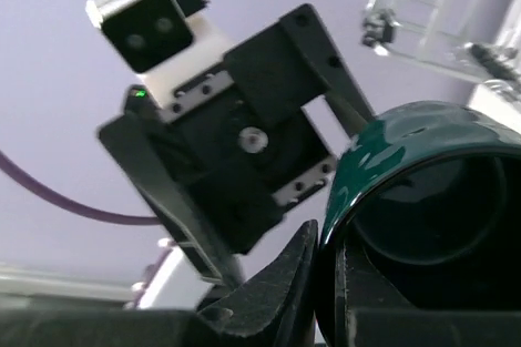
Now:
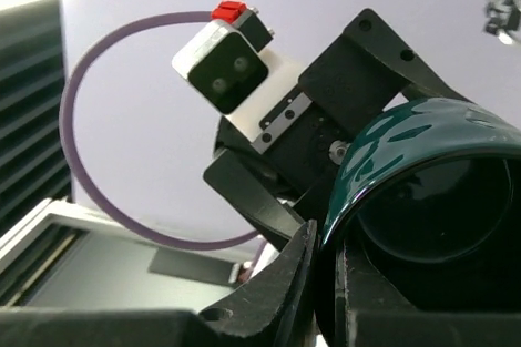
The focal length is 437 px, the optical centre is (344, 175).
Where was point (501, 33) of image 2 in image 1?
[377, 46]
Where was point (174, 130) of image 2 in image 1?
[38, 161]
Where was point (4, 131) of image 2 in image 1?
out of view
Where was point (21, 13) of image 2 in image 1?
out of view
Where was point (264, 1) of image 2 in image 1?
hidden
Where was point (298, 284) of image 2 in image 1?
on the gripper
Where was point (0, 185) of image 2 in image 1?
out of view
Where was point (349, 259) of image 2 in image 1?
on the gripper
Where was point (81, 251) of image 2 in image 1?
out of view
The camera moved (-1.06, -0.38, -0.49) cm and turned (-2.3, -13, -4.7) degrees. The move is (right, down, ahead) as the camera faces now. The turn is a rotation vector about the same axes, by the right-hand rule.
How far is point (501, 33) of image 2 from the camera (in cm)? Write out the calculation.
In image 1: (377, 46)
Lens distortion: small
Without the rotation = (377, 46) rotated by (2.3, 13, 4.7) degrees = (493, 28)
Parallax in x = 493 - 501 = -8 px, too small to triangulate
Depth ≈ 43.5 cm
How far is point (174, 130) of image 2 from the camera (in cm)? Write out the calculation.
In image 1: (38, 161)
Lens distortion: small
Without the rotation = (38, 161) rotated by (2.3, 13, 4.7) degrees = (169, 128)
Parallax in x = 169 - 174 = -5 px, too small to triangulate
Depth ≈ 78.5 cm
